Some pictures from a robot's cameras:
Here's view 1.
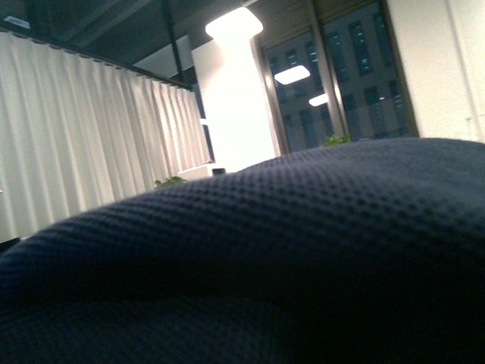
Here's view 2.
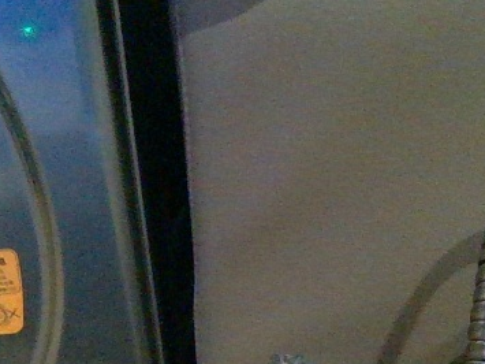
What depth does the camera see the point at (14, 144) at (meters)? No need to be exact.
0.27
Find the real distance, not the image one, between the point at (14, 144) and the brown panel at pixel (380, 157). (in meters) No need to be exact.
0.18
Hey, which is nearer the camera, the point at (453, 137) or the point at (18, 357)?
point at (453, 137)
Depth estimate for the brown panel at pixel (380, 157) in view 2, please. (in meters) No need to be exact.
0.28
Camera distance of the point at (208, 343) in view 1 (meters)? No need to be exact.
0.06
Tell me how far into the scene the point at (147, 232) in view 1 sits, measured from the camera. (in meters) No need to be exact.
0.07
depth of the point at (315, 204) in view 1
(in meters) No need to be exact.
0.06
